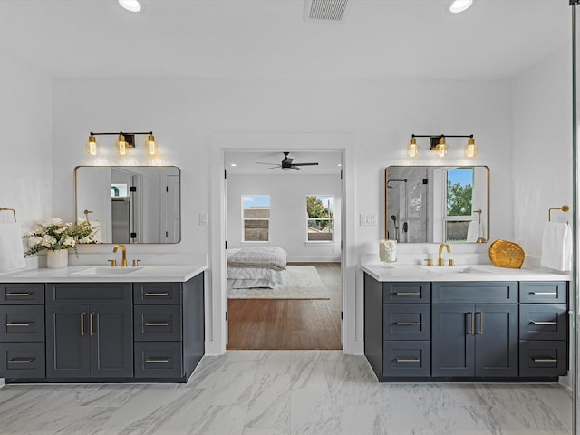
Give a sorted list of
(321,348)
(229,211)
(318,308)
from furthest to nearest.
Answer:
(229,211), (318,308), (321,348)

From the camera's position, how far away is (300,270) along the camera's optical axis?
8.38 m

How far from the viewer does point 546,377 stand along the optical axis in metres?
2.94

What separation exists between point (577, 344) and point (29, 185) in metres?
3.79

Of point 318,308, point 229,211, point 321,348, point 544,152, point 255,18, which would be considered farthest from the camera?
point 229,211

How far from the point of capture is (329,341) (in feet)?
12.9

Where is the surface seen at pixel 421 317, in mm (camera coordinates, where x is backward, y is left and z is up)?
(-2887, -999, -759)

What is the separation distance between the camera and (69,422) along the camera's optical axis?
240 cm

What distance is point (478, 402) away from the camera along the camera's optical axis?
2.65m

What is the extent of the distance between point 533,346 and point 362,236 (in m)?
1.56

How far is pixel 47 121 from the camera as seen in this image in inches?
135

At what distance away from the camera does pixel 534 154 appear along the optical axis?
10.6 ft

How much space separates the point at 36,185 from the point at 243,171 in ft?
21.3

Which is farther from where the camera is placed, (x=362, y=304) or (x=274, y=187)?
(x=274, y=187)

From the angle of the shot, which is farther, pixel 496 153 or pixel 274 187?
pixel 274 187

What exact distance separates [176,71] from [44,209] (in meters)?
1.71

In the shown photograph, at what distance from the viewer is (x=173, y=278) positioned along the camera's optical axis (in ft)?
9.34

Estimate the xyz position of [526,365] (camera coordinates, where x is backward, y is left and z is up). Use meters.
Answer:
(-2.89, -1.79, -1.12)

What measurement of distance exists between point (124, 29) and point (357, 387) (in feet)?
10.0

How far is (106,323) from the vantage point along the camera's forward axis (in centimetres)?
285

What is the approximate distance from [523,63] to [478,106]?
0.48 meters

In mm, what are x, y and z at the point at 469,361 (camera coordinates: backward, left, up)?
(-2883, -1361, -1087)

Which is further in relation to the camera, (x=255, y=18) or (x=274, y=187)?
(x=274, y=187)
